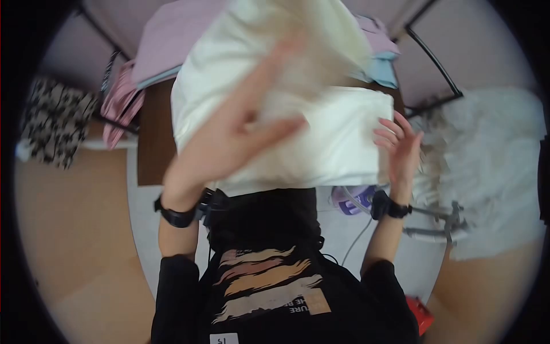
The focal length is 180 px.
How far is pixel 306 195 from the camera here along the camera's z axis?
1.902ft

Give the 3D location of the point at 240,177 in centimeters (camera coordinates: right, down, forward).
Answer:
(-9.8, -0.5, 38.6)

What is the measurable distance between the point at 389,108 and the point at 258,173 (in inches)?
14.82

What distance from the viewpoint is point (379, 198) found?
13.78 inches

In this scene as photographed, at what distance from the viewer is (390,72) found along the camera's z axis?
1.234 ft

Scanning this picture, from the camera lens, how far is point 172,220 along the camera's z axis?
0.184 metres

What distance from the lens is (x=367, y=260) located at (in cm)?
39.4

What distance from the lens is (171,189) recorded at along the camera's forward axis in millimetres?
149

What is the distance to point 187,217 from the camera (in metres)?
0.192

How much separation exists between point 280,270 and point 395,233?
11.05 inches

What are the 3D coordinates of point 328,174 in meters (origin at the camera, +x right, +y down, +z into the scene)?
(0.102, -0.013, 0.394)

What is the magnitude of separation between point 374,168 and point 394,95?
24.3 centimetres

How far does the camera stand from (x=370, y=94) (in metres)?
0.370

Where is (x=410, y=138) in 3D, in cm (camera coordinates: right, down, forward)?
(25.8, -8.6, 28.6)

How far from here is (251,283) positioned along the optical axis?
0.236 m
